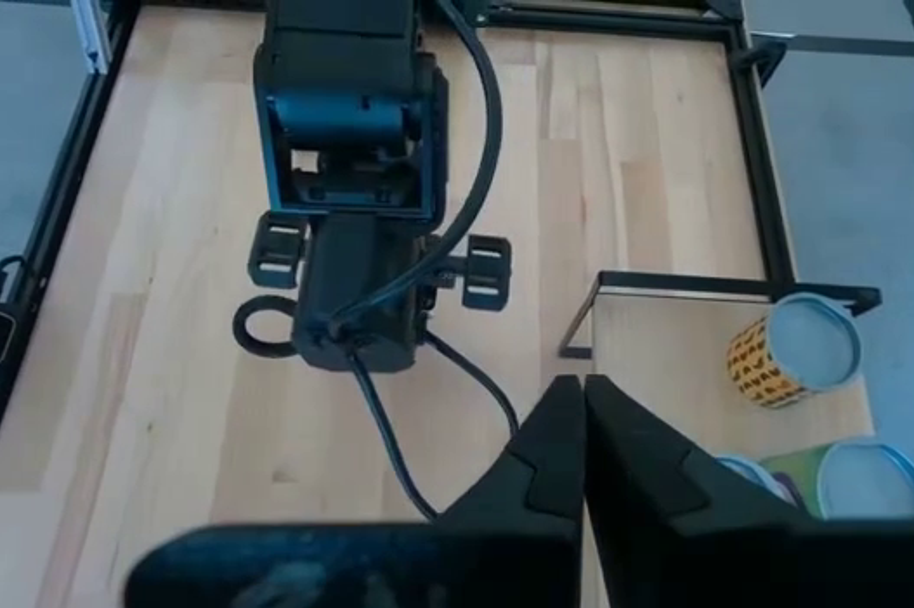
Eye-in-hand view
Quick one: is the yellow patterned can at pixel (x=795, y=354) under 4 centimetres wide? no
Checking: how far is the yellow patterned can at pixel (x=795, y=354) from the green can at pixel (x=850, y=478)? 8.1 centimetres
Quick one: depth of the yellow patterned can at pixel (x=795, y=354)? 34.6 centimetres
